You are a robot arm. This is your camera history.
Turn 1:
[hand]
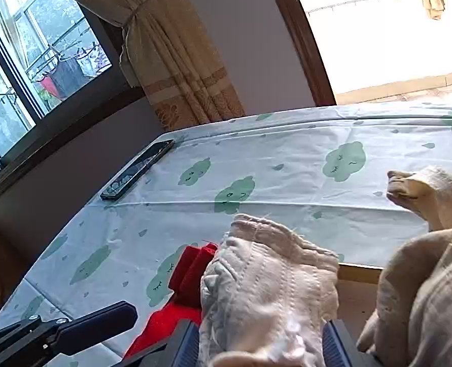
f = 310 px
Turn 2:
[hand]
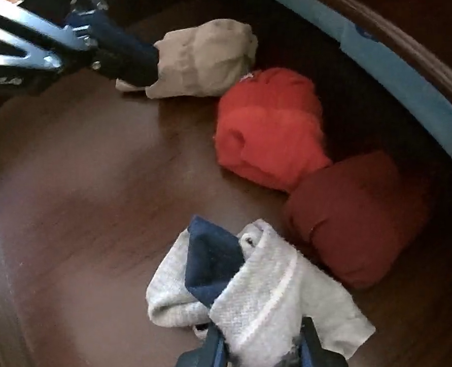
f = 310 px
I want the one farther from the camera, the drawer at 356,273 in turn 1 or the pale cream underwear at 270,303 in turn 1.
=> the drawer
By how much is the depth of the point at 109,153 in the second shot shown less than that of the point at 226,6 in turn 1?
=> 66.0 centimetres
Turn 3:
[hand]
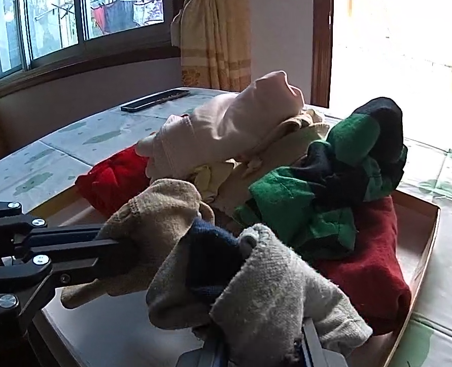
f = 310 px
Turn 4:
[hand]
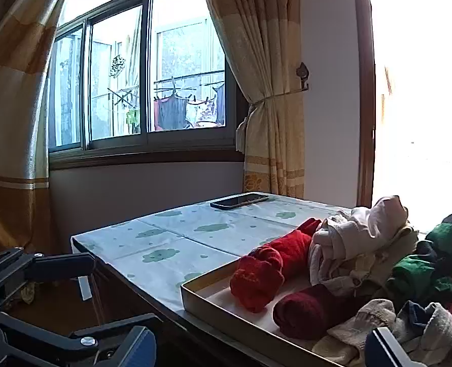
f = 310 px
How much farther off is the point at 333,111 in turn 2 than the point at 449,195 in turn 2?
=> ~3.7 centimetres
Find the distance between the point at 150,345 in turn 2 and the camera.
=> ~15.4 centimetres
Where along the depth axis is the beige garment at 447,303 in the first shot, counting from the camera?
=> ~6.0 centimetres
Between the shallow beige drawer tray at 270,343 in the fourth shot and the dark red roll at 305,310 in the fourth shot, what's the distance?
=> ~5.0 centimetres
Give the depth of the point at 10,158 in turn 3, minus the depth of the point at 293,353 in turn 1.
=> 42.3 centimetres
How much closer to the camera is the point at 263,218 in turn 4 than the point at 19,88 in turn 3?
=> 97.0 centimetres
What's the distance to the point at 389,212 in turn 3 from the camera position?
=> ~18.1 centimetres
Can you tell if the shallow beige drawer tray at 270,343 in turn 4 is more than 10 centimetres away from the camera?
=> yep
